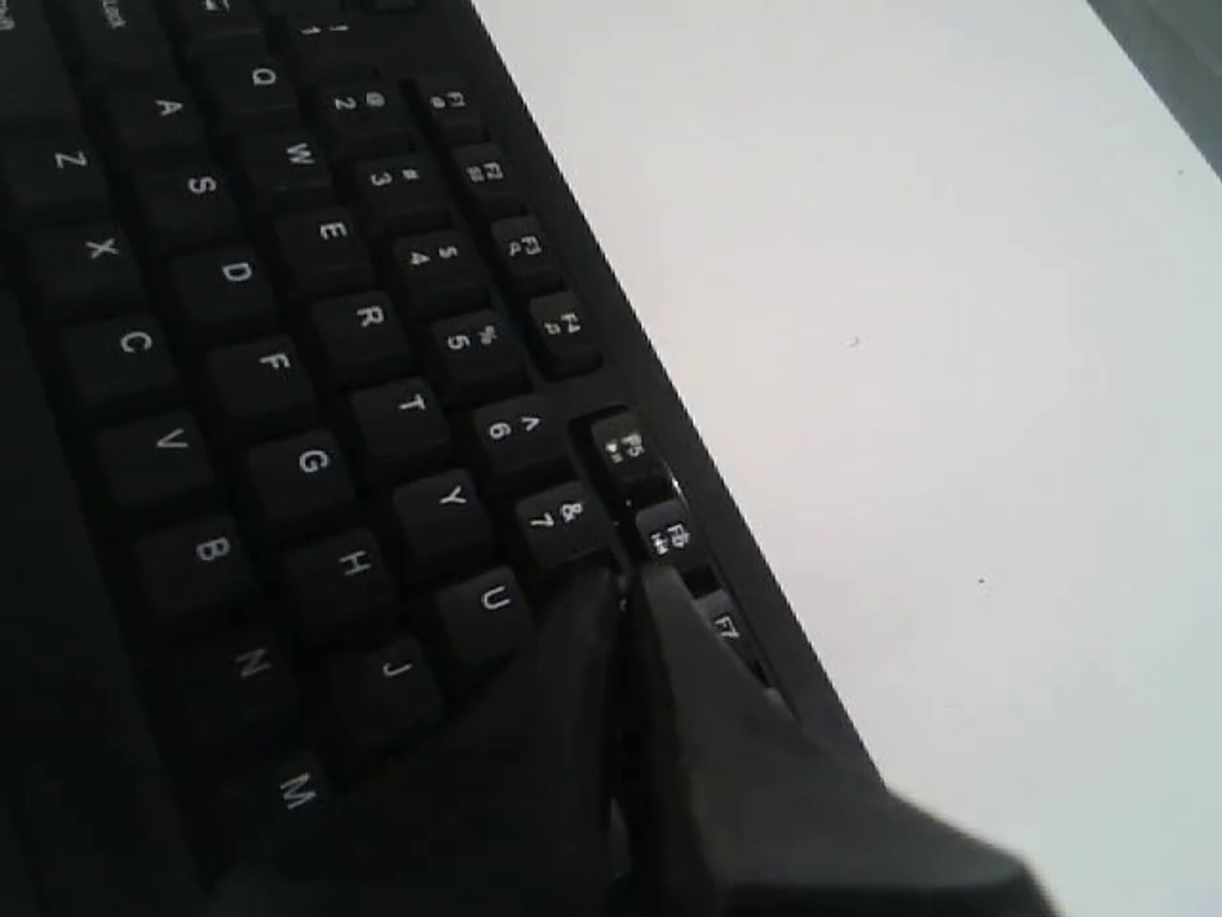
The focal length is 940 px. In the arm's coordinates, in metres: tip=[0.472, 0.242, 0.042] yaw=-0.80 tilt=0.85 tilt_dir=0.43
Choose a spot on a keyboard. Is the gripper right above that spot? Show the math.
Keyboard: pixel (333, 381)
Where the gripper would land: (531, 718)
Error right in the image ~ -0.037 m
Error up in the image ~ 0.055 m
Image right, in the arm's axes = (cos(yaw), sin(yaw)) = (cos(-0.80), sin(-0.80)) = (0.697, -0.717)
Image up, in the arm's axes = (-sin(yaw), cos(yaw)) = (0.717, 0.697)
Move = error right * image right + error up * image up = -0.037 * (0.697, -0.717) + 0.055 * (0.717, 0.697) = (0.014, 0.065) m
Goal = tip + move = (0.472, 0.242) + (0.014, 0.065) = (0.486, 0.307) m
Length of the move = sqrt(0.014**2 + 0.065**2) = 0.066 m
Lined up (within 0.02 m)? 0.066 >= 0.02, so no
